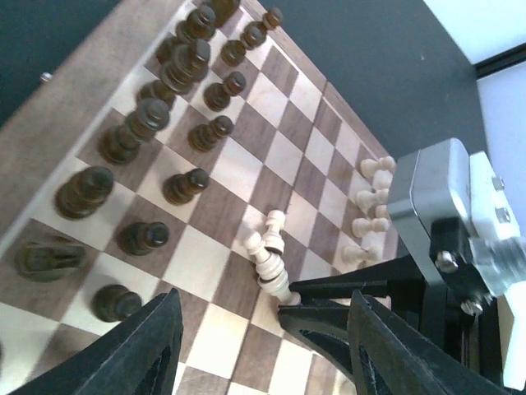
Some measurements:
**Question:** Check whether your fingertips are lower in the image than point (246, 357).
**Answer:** no

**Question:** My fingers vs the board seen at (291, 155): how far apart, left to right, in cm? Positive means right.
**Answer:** +1.6

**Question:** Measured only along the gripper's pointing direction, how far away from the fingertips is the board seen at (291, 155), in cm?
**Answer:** 14.8

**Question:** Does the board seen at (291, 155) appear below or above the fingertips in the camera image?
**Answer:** above

